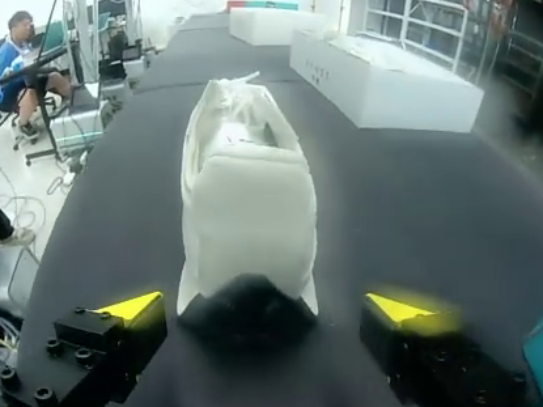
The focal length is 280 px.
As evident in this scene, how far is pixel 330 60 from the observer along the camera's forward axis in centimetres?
44.1

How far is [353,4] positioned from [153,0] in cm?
321.7

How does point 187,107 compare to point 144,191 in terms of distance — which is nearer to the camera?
point 144,191

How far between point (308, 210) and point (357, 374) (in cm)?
11.2

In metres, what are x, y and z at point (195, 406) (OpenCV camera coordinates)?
(-0.043, 0.116, 0.122)

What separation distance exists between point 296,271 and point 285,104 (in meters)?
0.37

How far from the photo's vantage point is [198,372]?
139 mm

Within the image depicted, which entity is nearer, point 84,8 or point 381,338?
point 381,338

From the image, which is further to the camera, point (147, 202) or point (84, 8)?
point (84, 8)

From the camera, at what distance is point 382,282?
19.6 centimetres

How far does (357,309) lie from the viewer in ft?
0.58

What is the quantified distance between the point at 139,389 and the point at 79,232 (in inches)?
6.13

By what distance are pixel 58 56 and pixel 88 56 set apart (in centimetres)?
31.2

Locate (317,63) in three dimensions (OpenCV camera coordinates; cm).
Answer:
(9.2, -27.9, 49.6)

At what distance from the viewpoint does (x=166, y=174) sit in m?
0.28

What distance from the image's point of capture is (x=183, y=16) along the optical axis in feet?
10.55

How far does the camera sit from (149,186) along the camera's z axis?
0.869ft

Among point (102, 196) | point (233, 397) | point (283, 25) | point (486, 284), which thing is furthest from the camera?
point (283, 25)

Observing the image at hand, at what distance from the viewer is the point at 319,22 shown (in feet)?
3.01

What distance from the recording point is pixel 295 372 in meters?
0.14

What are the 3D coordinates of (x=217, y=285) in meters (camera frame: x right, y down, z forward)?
(-0.027, 0.042, 0.133)

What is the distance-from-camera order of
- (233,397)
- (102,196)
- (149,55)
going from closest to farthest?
1. (233,397)
2. (102,196)
3. (149,55)

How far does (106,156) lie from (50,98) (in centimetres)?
263.7
